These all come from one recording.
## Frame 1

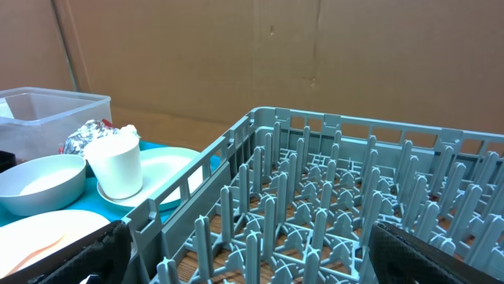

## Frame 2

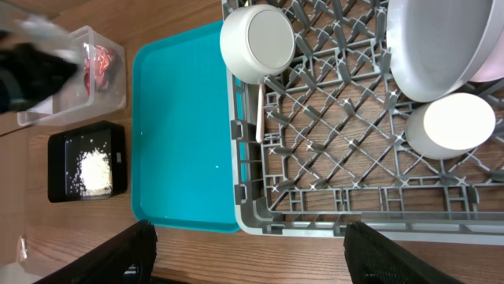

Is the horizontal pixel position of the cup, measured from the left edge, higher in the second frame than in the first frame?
Yes.

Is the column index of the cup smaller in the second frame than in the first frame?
No.

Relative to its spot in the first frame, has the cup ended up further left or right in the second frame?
Right.

